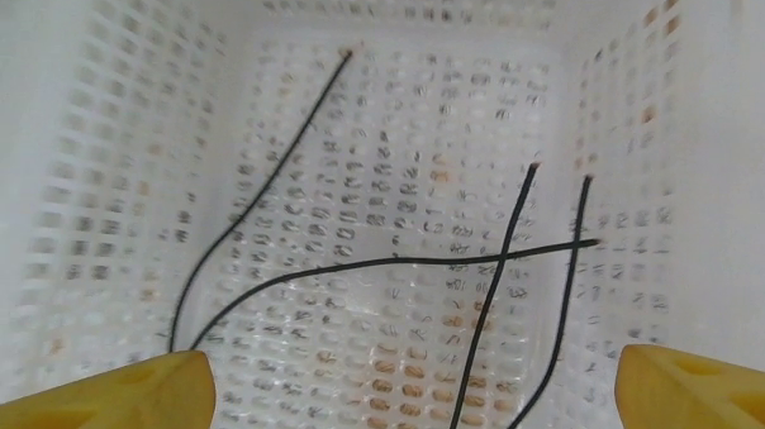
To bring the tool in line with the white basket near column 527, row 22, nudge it right.
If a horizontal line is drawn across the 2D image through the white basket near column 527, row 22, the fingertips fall below it.
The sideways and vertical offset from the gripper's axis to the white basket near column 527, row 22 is 6.5 centimetres to the right and 3.8 centimetres up.
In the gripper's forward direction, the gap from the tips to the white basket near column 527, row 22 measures 21.0 centimetres.
